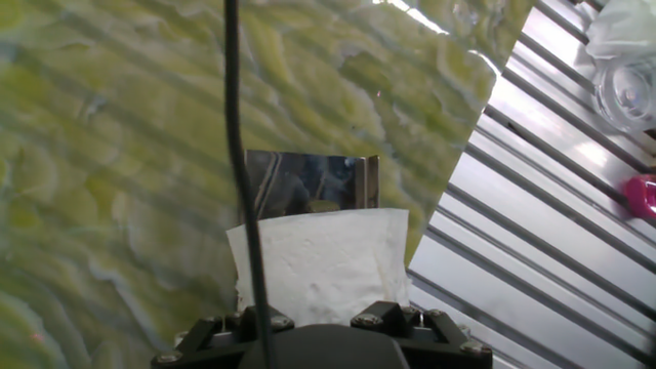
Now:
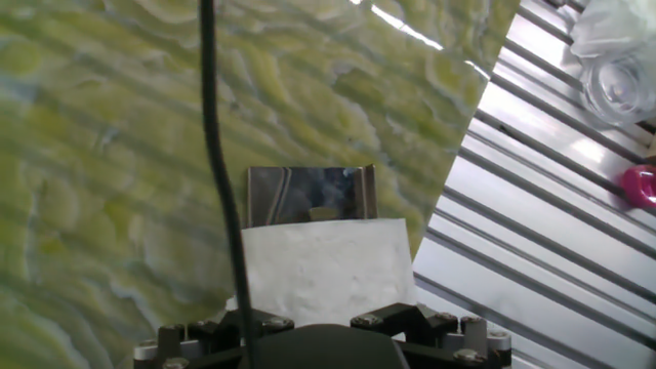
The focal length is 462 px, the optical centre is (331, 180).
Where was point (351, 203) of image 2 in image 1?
[351, 195]
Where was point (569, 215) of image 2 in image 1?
[571, 221]
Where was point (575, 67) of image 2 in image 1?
[588, 67]
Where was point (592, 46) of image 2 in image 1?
[608, 47]
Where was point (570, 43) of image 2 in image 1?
[585, 42]
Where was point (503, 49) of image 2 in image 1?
[518, 43]
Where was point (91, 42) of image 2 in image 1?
[81, 0]
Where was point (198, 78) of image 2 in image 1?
[195, 49]
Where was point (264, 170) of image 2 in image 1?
[262, 154]
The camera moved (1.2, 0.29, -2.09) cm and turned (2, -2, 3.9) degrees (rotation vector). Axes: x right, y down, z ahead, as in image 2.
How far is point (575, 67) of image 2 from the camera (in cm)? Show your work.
Match in image 1: (588, 67)
Lens distortion: small
With the camera's turn undone = (588, 67) rotated by (-2, 2, -3.9) degrees = (599, 64)
Shift in x = 599 - 575 = 24 px
Pixels from centre = 599 - 331 = 268 px
Depth = (focal length * move right - pixels from centre * move ahead) / shift = (462 * 1.2 - 268 * (-2.09)) / 24 = (554.4 - (-560.12)) / 24 = 1114.52 / 24 = 46.4 cm
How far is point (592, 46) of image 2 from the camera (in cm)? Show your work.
Match in image 1: (608, 47)
Lens distortion: small
With the camera's turn undone = (608, 47) rotated by (-2, 2, -3.9) degrees = (618, 42)
Shift in x = 618 - 592 = 26 px
Pixels from centre = 618 - 331 = 287 px
Depth = (focal length * move right - pixels from centre * move ahead) / shift = (462 * 1.2 - 287 * (-2.09)) / 26 = (554.4 - (-599.83)) / 26 = 1154.23 / 26 = 44.4 cm
